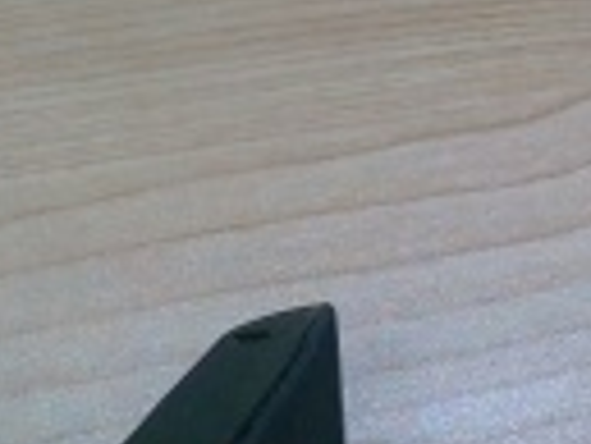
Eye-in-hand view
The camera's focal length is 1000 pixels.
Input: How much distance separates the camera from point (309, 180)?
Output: 0.135m.
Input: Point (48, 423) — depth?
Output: 0.122m.
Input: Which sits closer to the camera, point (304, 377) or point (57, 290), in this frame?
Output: Point (304, 377).
